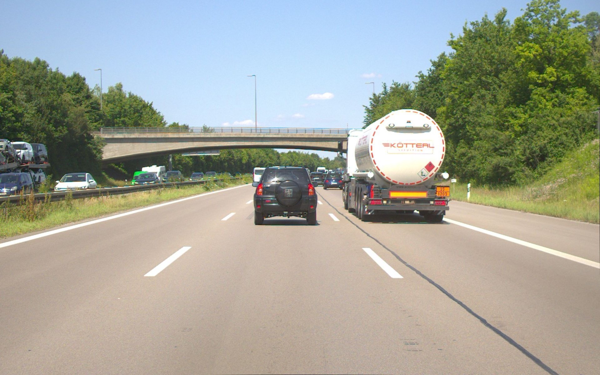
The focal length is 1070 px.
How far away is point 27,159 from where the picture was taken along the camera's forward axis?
75.9 meters

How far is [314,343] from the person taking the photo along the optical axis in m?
9.50

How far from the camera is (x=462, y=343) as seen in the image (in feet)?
31.6

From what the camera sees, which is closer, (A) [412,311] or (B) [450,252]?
(A) [412,311]

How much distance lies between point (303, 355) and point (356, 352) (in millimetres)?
525

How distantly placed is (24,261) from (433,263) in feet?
22.3

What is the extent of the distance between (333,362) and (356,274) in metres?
7.32

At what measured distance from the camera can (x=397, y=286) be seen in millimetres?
14282

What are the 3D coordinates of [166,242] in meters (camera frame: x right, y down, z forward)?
(-2.74, 1.21, 22.29)

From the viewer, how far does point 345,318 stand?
1104 centimetres

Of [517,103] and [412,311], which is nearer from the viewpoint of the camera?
[412,311]

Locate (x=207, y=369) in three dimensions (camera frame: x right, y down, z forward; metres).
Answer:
(-0.69, 1.41, 8.17)

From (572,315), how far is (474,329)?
1.77 meters

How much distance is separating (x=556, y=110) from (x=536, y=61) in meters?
3.76

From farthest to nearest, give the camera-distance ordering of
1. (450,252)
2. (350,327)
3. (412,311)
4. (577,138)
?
(577,138), (450,252), (412,311), (350,327)

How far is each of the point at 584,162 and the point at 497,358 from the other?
50.8m

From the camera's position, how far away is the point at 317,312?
11561 mm

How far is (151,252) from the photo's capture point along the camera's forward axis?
1933cm

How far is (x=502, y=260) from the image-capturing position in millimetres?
18855

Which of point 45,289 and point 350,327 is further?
point 45,289

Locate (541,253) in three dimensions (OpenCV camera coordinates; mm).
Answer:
(4689, 1338, 20646)

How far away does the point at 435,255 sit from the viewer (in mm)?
19773

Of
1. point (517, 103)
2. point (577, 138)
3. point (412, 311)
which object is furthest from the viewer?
point (517, 103)
